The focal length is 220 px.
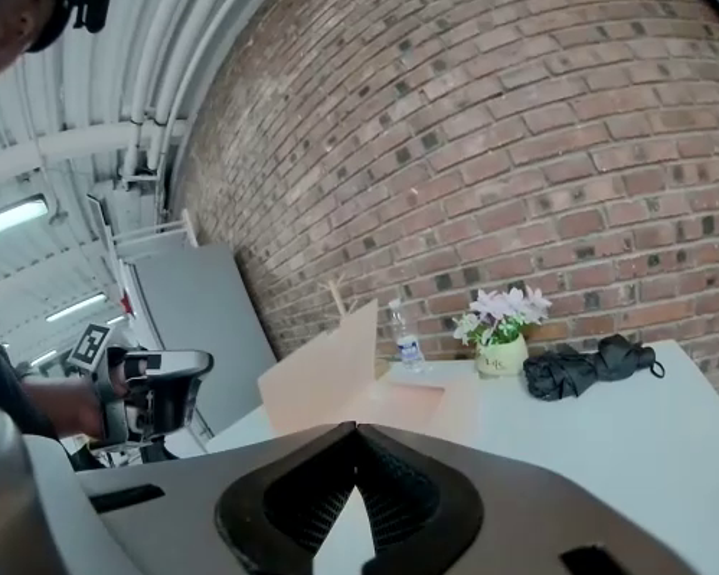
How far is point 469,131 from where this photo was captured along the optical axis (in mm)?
437

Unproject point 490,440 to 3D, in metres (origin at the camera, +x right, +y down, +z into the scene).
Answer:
(0.229, 0.255, 0.284)

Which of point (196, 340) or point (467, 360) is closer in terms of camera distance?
point (467, 360)

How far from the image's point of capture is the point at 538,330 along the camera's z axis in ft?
1.477

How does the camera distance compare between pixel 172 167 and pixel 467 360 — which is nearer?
pixel 467 360

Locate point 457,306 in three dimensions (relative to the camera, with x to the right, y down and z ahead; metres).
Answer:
(0.271, 0.048, 0.569)

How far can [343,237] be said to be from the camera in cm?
73.0

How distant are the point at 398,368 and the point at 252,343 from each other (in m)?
0.790

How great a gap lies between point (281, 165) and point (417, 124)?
1.818ft

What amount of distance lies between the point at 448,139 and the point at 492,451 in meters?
0.662

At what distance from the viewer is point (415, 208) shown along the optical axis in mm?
569

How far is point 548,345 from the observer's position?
17.36 inches

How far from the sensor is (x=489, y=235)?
0.481m

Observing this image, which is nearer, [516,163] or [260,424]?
[516,163]

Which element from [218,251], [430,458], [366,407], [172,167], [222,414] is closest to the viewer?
[430,458]

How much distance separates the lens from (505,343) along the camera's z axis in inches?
16.73

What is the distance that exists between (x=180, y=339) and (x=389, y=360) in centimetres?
91.1

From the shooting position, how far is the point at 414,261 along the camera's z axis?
61.1 centimetres

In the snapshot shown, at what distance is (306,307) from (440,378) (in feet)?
2.107

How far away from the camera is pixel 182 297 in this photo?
2.737 feet

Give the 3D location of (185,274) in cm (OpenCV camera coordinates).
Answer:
(-82.6, -8.2, 86.9)

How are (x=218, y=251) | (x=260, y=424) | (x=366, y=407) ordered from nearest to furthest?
(x=366, y=407)
(x=260, y=424)
(x=218, y=251)

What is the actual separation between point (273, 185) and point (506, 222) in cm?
86.3
